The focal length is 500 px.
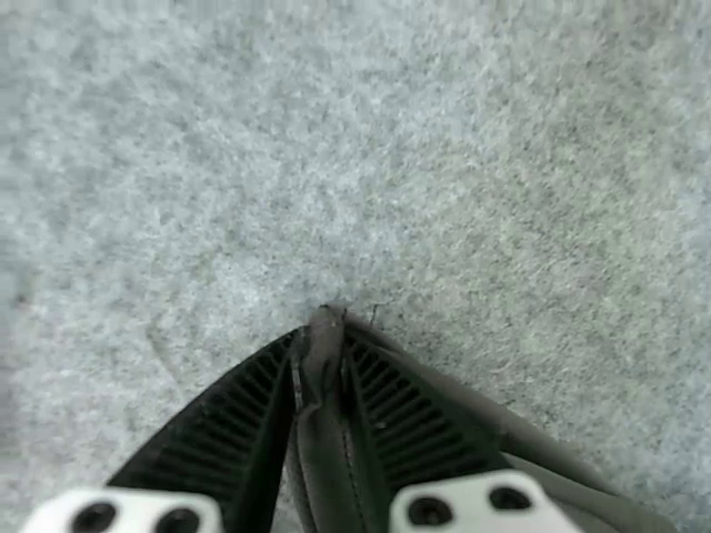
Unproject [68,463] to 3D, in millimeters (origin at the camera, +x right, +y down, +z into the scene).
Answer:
(-67, 50, 124)

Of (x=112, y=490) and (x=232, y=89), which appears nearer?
(x=112, y=490)

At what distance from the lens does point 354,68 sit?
11.0 centimetres

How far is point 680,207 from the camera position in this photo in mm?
132

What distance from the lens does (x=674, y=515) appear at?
15.9 cm

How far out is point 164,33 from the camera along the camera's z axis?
0.338 ft

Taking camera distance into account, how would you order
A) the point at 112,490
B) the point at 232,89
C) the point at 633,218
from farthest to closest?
the point at 633,218 > the point at 232,89 > the point at 112,490

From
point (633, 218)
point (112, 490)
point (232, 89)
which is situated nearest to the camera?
point (112, 490)

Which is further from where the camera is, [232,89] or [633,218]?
[633,218]

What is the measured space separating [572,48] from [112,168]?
0.11 metres

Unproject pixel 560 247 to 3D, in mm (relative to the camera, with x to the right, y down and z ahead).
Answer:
(56, -4, 130)

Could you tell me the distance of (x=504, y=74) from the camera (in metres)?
0.12

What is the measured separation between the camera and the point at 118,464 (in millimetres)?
126

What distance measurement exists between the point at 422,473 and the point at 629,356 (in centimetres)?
9.0

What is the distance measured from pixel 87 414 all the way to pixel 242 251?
55 millimetres

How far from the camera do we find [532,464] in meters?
0.14

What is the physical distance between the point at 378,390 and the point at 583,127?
0.08 m

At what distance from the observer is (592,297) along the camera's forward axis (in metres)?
0.14

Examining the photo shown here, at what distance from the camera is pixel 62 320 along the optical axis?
0.378 ft

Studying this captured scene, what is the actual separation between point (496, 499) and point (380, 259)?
6.1 cm

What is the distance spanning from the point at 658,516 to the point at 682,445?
0.02 meters

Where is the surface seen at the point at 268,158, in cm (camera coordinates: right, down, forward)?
(-1.7, -2.3, 11.3)
